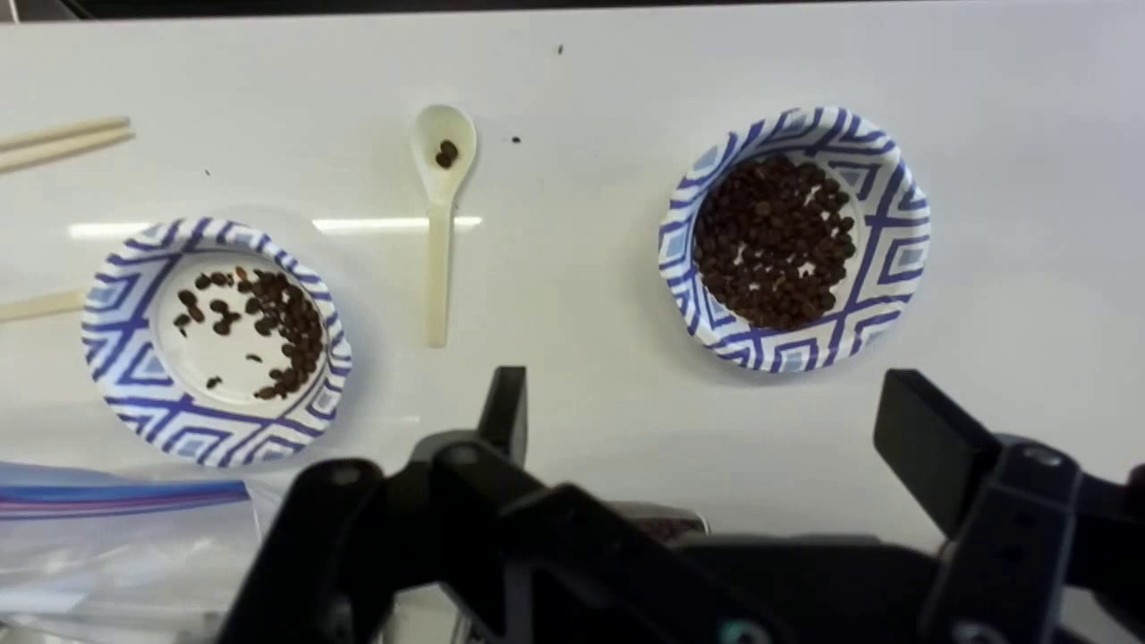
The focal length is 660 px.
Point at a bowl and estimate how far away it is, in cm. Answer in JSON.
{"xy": [820, 135], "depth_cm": 35.7}
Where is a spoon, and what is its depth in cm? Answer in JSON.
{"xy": [443, 123], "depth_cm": 37.2}
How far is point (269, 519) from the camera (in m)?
0.422
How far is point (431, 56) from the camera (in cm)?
36.9
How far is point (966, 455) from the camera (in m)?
0.125
